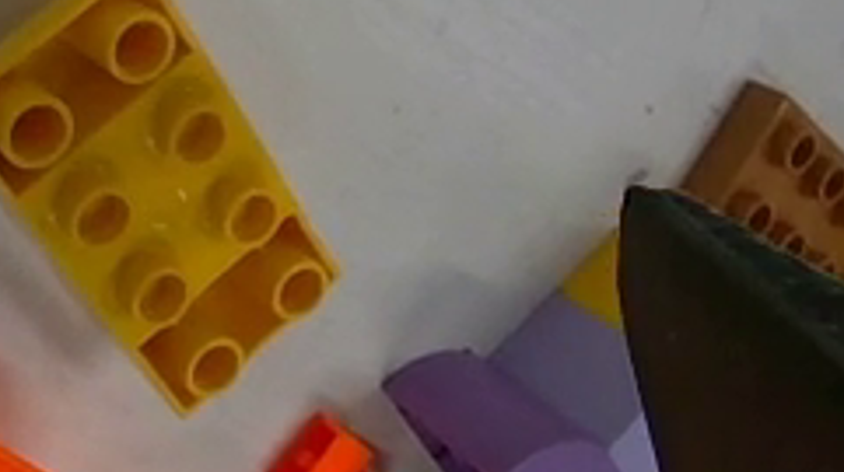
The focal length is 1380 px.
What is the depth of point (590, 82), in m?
0.25
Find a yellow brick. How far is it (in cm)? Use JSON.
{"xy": [141, 173], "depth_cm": 17.7}
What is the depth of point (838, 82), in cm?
28.9
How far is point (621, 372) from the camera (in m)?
0.24
